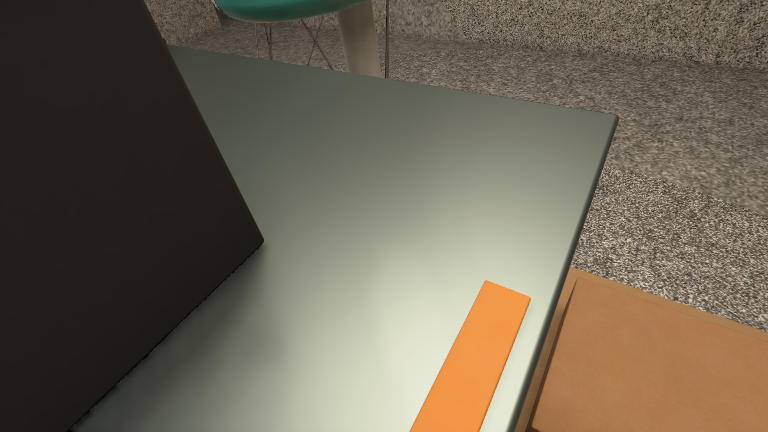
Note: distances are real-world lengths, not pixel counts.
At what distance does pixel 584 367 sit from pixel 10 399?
0.886m

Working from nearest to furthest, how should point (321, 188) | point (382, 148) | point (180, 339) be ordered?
point (180, 339)
point (321, 188)
point (382, 148)

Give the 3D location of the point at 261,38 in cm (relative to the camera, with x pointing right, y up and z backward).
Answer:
(-103.1, 149.4, -315.0)

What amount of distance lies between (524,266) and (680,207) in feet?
4.623

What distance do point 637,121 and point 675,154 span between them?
10.34 inches

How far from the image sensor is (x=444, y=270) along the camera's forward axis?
0.853 feet

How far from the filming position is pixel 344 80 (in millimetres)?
500

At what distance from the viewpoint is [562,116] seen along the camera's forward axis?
379 mm

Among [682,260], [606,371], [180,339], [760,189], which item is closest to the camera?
[180,339]

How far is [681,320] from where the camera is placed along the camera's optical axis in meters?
0.836

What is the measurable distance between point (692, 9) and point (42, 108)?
8.541ft

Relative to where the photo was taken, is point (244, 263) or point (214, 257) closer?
point (214, 257)

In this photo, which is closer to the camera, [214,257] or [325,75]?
[214,257]

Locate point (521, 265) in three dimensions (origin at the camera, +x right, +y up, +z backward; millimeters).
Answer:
(94, -34, -255)

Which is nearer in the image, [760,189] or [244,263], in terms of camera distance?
[244,263]

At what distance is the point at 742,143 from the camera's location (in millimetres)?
1506

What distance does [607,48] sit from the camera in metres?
2.172

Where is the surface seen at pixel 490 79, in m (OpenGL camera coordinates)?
(0.611, 0.784, -2.148)

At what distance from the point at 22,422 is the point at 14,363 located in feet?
0.117

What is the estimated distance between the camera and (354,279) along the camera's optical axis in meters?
0.263

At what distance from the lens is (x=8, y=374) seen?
17.6 cm

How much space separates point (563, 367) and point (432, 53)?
7.294ft

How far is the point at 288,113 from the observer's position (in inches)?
17.79
